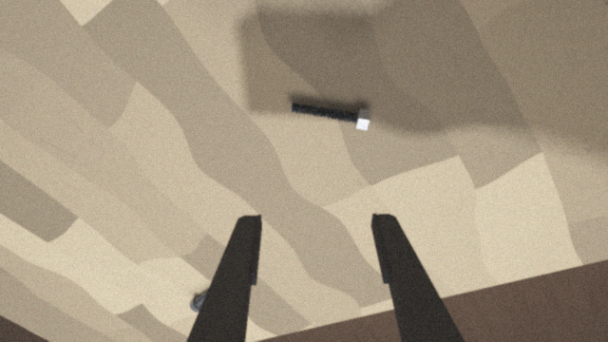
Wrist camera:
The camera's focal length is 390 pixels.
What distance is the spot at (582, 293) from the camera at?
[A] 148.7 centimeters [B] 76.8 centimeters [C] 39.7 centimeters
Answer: A
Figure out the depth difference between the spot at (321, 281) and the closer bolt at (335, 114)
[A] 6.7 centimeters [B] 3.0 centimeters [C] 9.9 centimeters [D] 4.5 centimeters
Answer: C
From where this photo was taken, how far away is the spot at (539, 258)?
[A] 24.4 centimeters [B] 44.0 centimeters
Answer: A
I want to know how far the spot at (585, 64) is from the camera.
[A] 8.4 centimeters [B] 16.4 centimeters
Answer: B
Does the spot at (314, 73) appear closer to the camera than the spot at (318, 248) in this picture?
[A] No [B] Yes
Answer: B
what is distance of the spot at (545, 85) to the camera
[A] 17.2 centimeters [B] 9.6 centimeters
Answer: A
